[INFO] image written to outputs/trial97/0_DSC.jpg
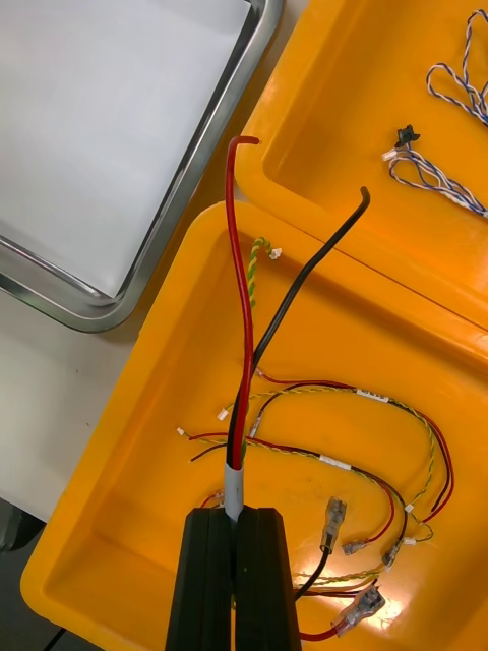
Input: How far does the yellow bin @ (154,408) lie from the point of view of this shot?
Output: 307 millimetres
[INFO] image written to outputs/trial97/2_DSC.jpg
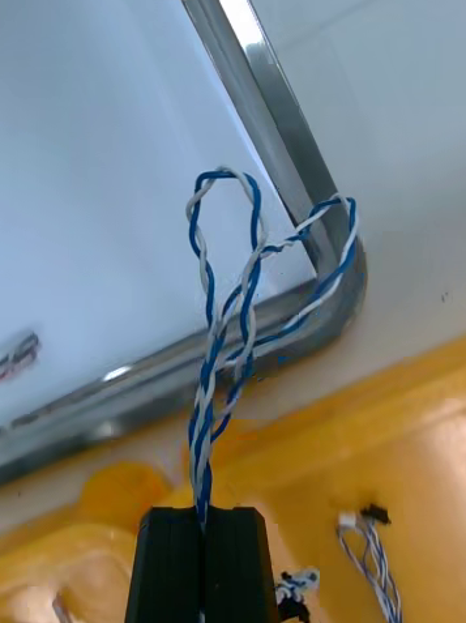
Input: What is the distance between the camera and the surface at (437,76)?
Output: 233 millimetres
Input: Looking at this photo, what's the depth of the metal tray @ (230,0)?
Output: 197 millimetres
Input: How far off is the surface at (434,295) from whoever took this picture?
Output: 256 millimetres
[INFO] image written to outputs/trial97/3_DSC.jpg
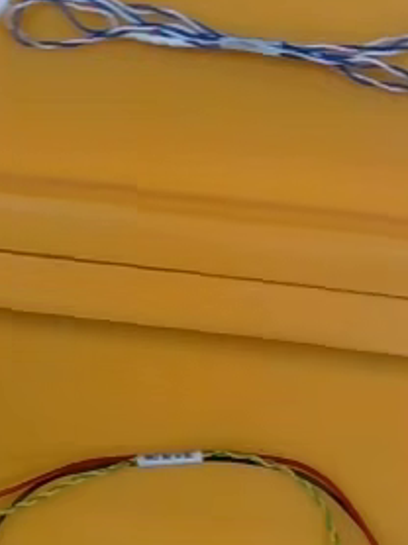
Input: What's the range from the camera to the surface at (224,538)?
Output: 281 millimetres
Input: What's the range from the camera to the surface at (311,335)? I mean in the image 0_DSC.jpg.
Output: 285 millimetres
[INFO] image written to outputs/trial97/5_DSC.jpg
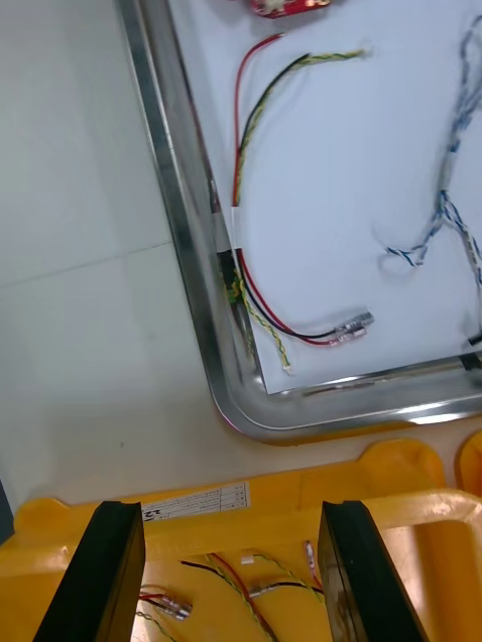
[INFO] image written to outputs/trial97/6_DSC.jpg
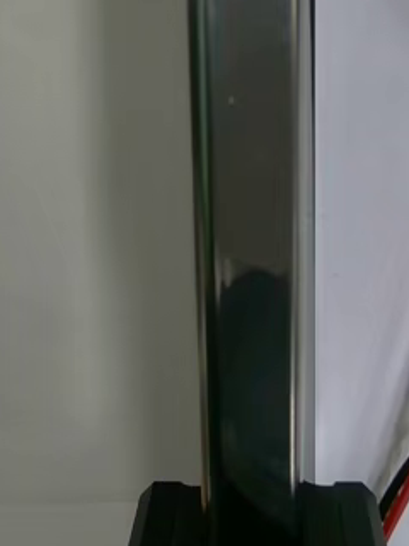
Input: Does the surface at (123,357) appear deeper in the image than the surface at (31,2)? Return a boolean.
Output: True
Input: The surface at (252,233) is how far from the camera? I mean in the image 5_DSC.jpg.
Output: 232 millimetres
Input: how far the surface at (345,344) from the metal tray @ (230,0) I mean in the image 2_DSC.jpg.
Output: 165 millimetres
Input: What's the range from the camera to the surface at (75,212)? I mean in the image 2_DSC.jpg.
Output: 249 millimetres
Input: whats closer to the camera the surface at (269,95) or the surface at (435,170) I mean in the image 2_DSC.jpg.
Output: The surface at (269,95)
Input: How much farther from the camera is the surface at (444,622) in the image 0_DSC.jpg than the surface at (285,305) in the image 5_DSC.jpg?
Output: 79 millimetres
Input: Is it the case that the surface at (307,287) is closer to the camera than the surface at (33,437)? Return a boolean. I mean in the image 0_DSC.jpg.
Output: True
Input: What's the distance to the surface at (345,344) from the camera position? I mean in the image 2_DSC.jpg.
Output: 263 millimetres
